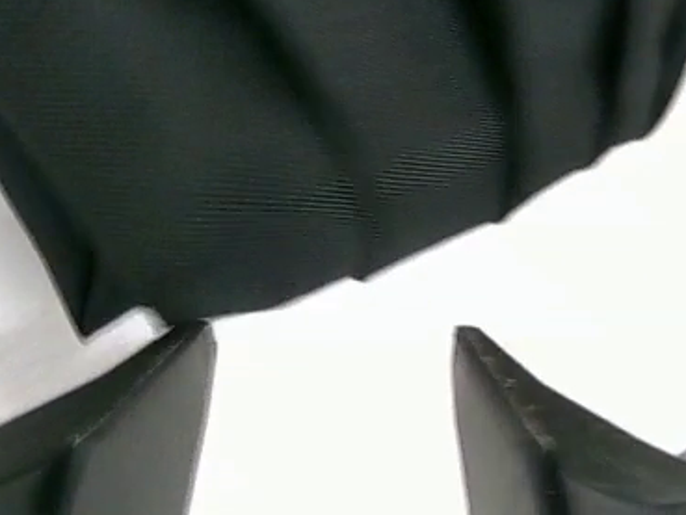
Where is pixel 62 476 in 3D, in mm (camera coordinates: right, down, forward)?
(-30, 24, 78)

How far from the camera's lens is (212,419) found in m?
0.242

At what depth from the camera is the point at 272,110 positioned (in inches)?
8.03

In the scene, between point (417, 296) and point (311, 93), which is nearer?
point (311, 93)

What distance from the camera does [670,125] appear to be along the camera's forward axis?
32.6 centimetres

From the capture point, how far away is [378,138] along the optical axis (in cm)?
22.0

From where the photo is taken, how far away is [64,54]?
0.170 m

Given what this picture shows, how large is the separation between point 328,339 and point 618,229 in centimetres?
15.5

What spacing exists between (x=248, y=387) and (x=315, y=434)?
38 millimetres

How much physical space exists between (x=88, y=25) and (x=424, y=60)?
0.335 ft

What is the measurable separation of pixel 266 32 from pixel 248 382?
11.3 centimetres

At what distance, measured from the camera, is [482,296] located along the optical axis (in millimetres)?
293

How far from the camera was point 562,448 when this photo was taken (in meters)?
0.082

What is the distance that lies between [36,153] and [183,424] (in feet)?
0.263

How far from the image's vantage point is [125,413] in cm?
9.8

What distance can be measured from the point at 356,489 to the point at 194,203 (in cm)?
15.1

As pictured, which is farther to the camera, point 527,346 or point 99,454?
point 527,346

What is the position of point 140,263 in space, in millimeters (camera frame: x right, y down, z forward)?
(-52, 1, 187)

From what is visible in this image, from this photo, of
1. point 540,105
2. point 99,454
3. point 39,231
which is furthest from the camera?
point 540,105

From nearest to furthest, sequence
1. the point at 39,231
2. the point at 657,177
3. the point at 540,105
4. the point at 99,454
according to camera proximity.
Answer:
the point at 99,454 → the point at 39,231 → the point at 540,105 → the point at 657,177

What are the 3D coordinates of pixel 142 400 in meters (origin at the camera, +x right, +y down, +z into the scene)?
(-0.029, 0.021, 0.106)

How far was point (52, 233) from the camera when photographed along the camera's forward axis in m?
0.181

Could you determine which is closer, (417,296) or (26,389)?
(26,389)
